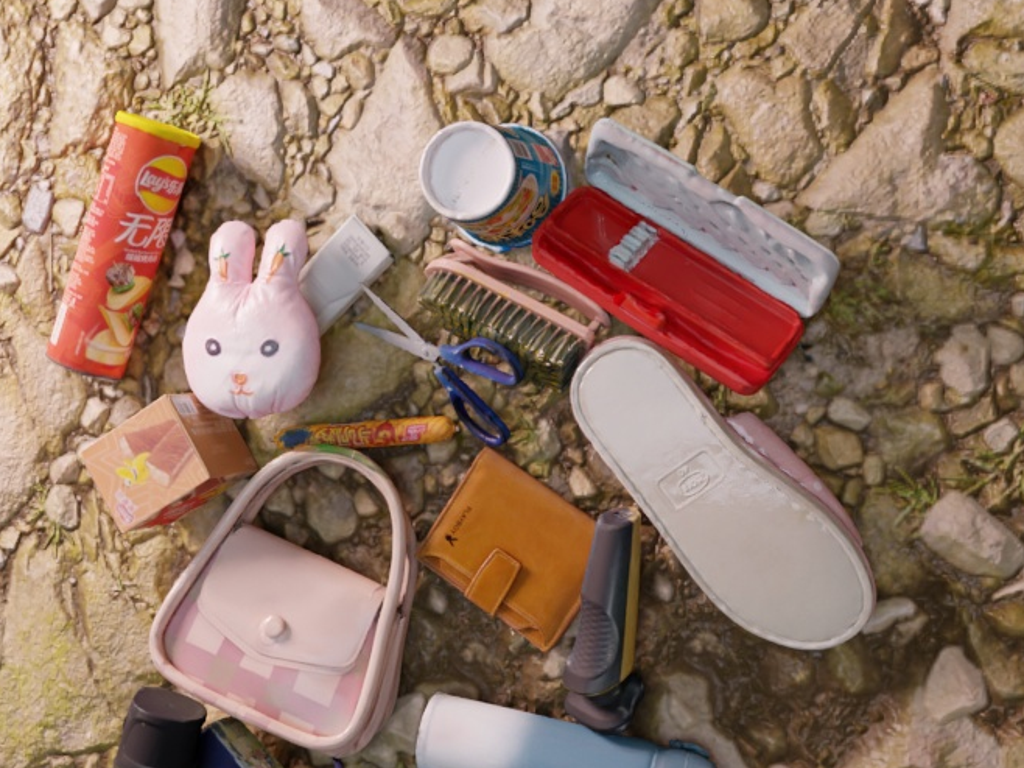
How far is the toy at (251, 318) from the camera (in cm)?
113.2
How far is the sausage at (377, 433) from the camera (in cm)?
114.3
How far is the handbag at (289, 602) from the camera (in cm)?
114.3
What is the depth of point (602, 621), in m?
1.022
